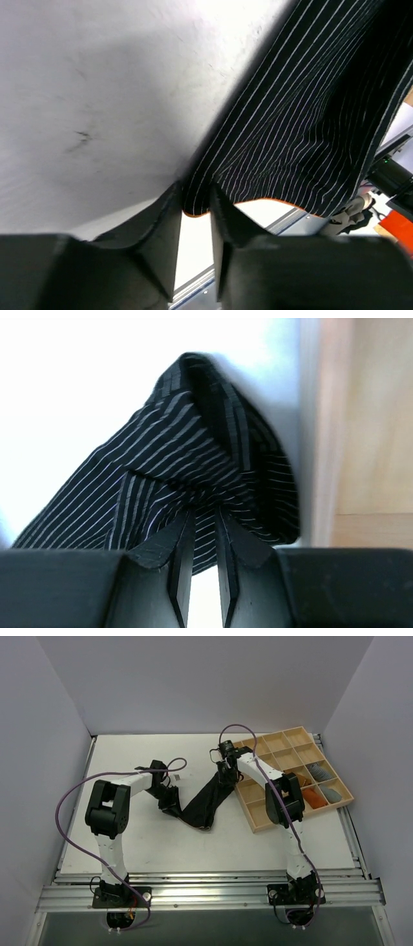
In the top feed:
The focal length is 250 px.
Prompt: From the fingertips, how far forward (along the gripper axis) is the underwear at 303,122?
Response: Around 40 mm forward.

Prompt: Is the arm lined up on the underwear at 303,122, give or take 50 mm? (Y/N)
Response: N

